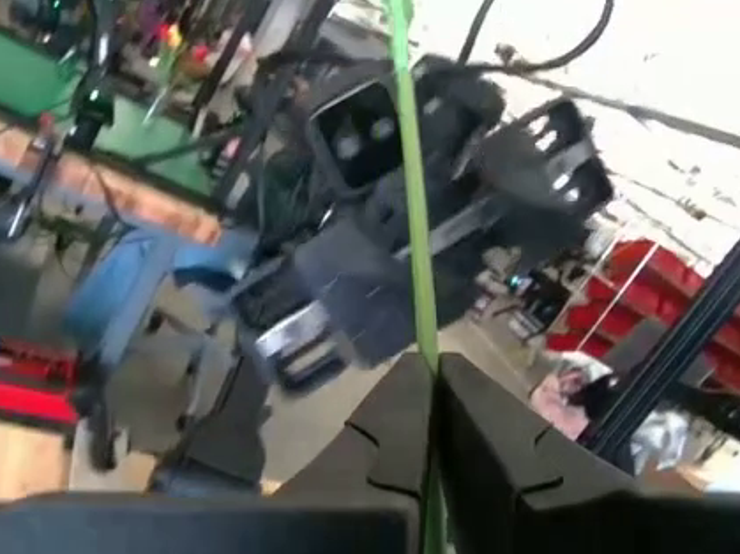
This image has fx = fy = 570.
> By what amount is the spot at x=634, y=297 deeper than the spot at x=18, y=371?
about 363 cm
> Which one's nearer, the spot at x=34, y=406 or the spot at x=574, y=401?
the spot at x=34, y=406
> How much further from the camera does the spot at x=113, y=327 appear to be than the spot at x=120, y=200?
about 29 cm
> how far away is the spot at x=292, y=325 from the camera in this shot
about 24 cm
